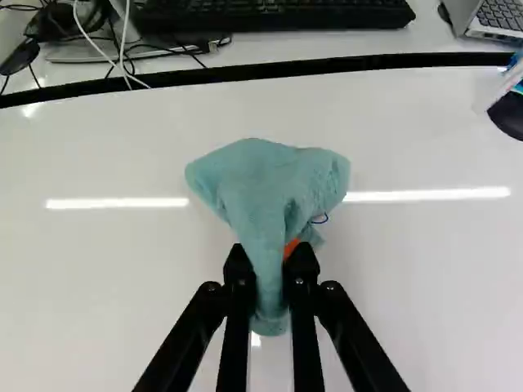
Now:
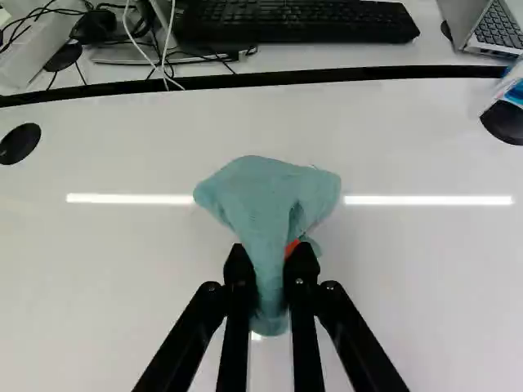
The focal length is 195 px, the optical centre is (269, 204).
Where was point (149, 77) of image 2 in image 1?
[108, 76]
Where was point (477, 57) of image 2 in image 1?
[481, 42]
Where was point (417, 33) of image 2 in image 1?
[413, 17]
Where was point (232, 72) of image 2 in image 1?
[202, 66]
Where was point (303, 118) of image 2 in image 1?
[284, 118]
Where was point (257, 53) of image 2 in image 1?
[231, 43]
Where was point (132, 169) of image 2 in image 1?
[84, 184]
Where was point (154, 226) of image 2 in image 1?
[106, 255]
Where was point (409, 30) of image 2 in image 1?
[402, 14]
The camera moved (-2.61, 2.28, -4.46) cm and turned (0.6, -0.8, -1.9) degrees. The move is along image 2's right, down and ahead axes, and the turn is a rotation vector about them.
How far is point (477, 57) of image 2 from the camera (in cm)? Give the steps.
Same point in image 1: (481, 42)
Lens distortion: too large to triangulate
Estimated depth ≈ 33.6 cm
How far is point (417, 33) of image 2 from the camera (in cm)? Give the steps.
Same point in image 1: (413, 17)
Lens distortion: too large to triangulate
Estimated depth ≈ 33.2 cm
